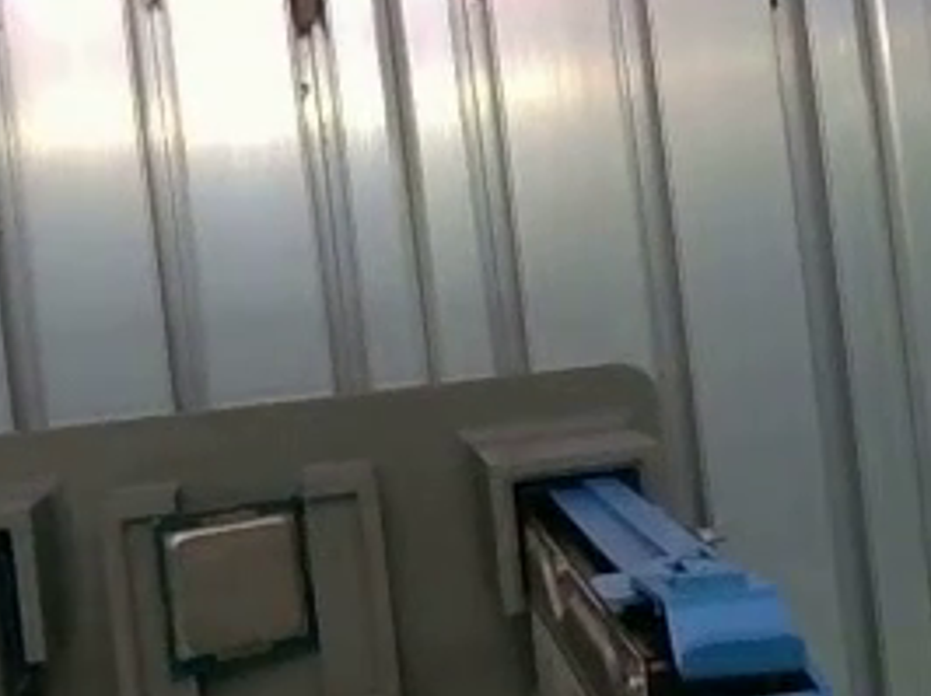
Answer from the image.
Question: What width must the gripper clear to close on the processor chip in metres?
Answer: 0.032 meters

